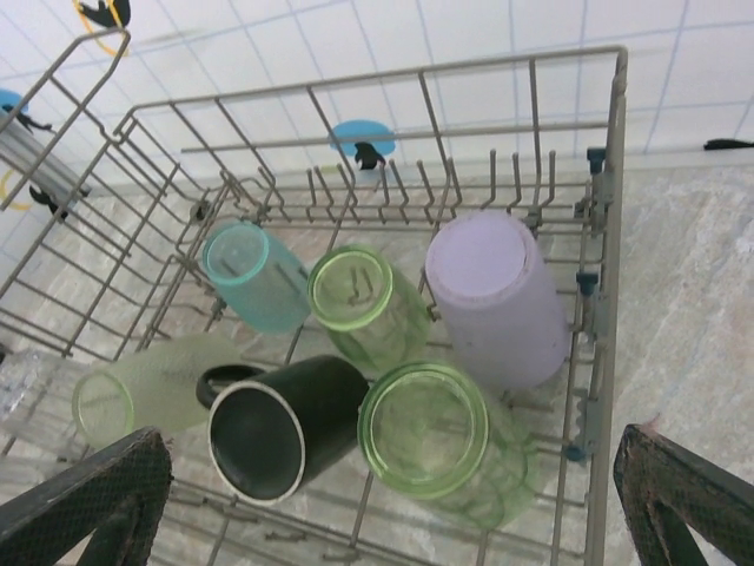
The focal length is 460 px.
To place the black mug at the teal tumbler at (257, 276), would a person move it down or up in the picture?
up

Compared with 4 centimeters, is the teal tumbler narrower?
no

